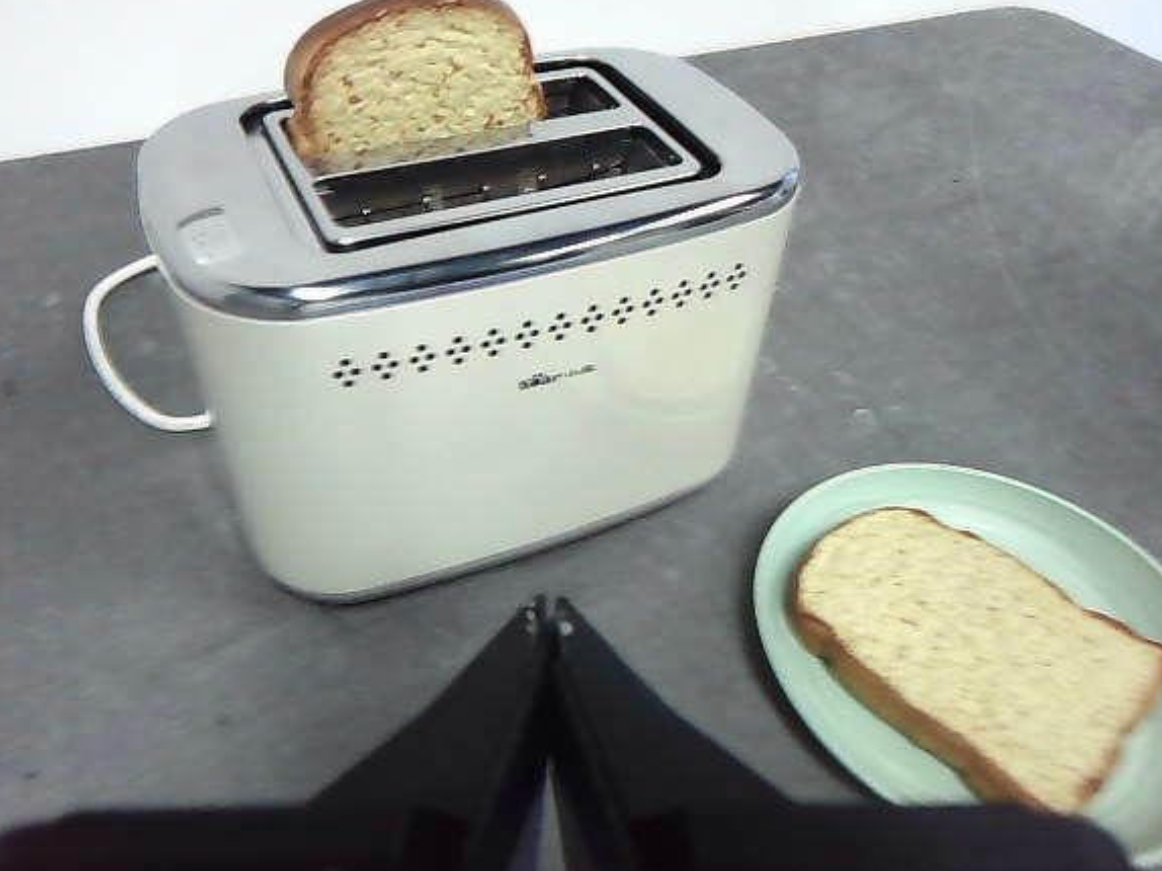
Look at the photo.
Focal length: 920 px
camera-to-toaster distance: 33.5 centimeters.
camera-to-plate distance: 45.9 centimeters.
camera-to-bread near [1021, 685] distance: 38.7 centimeters.
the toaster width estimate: 18.0 centimeters.
